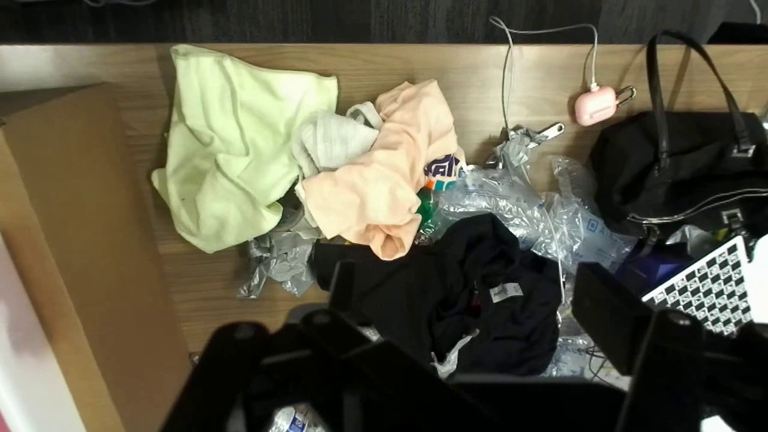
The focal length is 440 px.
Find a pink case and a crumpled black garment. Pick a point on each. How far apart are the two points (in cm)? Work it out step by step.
Pink case: at (596, 105), depth ≈ 70.7 cm
Crumpled black garment: at (389, 287), depth ≈ 64.0 cm
Gap across the image ≈ 43.5 cm
Depth gap = 70.7 − 64.0 = 6.7 cm
Distance = √(gap across the image² + depth gap²) = √(43.5² + 6.7²) = 44.0 cm
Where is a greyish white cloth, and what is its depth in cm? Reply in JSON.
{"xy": [336, 140], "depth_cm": 62.2}
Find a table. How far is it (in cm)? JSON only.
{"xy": [221, 299], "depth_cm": 70.1}
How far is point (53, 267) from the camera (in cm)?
36.8
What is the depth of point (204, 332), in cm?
71.7
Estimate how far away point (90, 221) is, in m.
0.44
